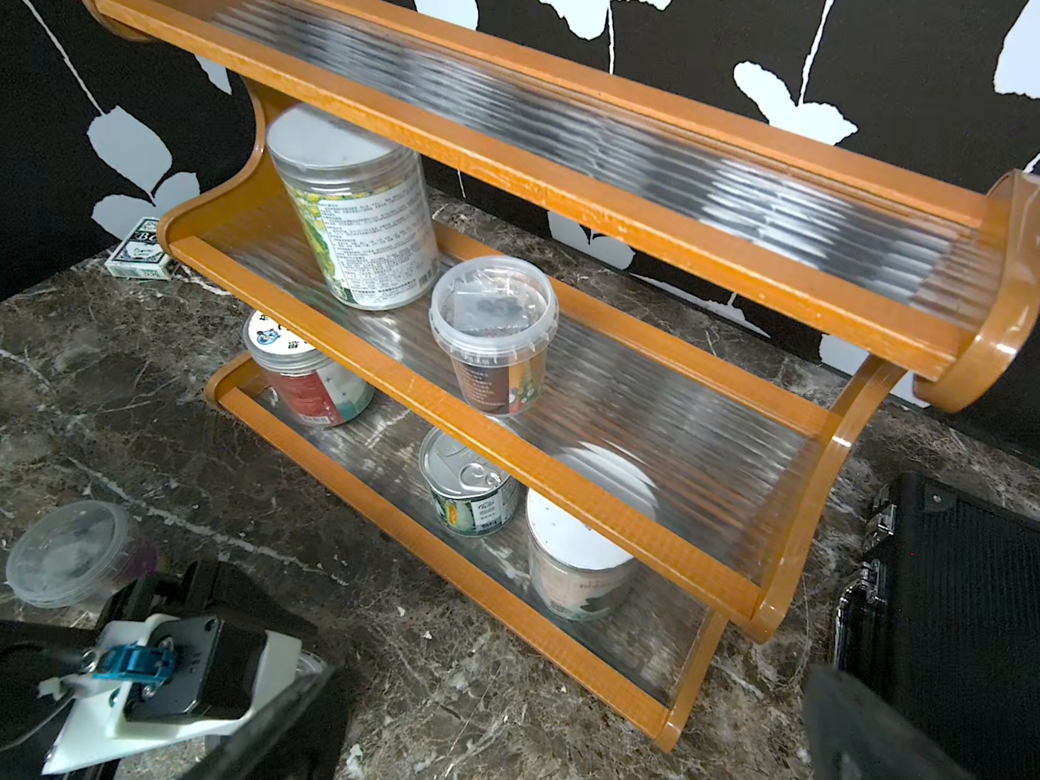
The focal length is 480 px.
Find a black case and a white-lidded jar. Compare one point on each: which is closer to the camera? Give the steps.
Black case: at (1031, 642), depth ≈ 32.5 cm
White-lidded jar: at (349, 174), depth ≈ 26.7 cm
Comparison: 26.7 < 32.5
Closer to the camera: white-lidded jar
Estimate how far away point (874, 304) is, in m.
0.155
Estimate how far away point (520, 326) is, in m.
0.255
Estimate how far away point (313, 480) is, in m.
0.437
